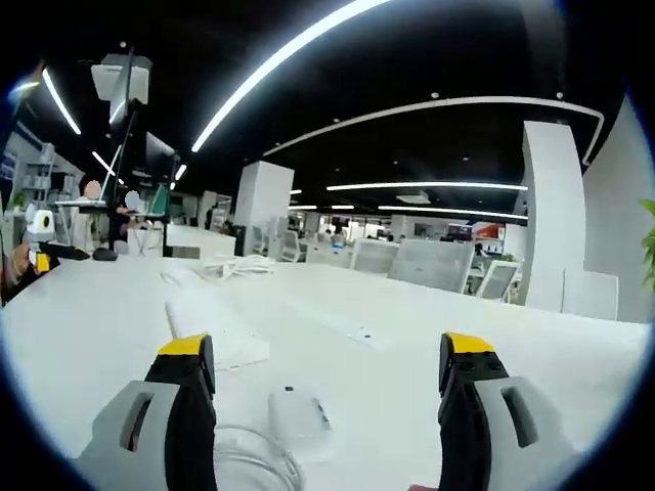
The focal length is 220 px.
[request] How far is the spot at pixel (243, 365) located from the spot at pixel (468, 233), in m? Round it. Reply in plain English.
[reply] The Euclidean distance from the spot at pixel (243, 365) to the spot at pixel (468, 233) measures 4.98 metres.
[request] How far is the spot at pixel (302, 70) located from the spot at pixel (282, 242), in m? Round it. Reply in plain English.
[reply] The Euclidean distance from the spot at pixel (302, 70) to the spot at pixel (282, 242) measures 2.94 metres.
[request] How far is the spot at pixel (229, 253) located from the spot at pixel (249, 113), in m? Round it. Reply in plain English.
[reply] The Euclidean distance from the spot at pixel (229, 253) to the spot at pixel (249, 113) measures 2.47 metres.
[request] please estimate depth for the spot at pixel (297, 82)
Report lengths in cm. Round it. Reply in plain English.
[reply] Along the camera's viewing axis, the spot at pixel (297, 82) is 226 centimetres out.
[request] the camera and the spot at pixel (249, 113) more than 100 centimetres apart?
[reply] Yes.
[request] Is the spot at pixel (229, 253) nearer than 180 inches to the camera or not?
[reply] Yes.
